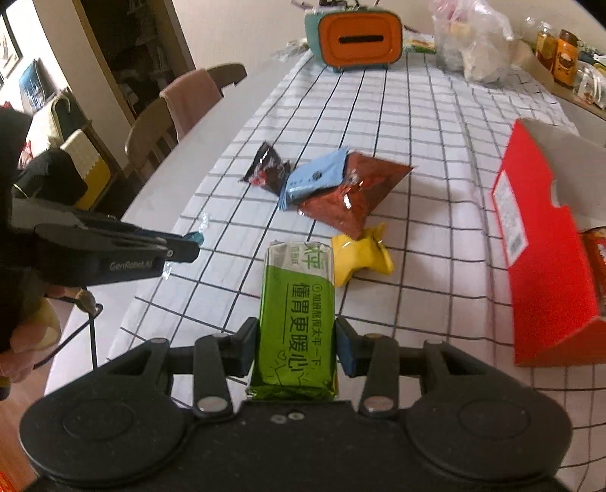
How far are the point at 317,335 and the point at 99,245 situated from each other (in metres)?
0.115

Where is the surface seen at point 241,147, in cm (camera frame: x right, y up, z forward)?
(-8.4, 16.6, 39.6)

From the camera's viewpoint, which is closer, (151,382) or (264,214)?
(151,382)

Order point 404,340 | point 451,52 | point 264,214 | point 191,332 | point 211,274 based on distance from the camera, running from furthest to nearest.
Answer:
point 451,52 → point 264,214 → point 211,274 → point 191,332 → point 404,340

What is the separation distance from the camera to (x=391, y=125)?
0.377 meters

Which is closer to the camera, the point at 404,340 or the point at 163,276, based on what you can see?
the point at 404,340

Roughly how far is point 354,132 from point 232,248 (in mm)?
243

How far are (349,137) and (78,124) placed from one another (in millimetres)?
1894

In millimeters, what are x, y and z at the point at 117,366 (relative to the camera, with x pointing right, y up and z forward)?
(-53, -32, 67)

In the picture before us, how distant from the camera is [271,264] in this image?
156 mm

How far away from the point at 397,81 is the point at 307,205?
1.317 feet

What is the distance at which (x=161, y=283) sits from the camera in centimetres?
28.2

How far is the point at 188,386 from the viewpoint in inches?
8.30

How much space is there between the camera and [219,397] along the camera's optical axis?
0.195 ft

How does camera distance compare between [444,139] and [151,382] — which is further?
[444,139]

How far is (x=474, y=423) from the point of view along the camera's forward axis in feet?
0.144

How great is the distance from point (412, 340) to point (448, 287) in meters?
0.061

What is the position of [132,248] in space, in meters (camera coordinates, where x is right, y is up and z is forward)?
(-0.085, 0.005, 0.129)

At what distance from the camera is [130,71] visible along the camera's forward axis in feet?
7.583

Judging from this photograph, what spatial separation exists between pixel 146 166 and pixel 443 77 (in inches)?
27.10

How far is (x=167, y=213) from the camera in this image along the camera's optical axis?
0.345m

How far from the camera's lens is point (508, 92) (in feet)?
1.386

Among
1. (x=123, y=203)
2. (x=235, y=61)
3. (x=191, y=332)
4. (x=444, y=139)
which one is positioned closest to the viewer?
(x=191, y=332)
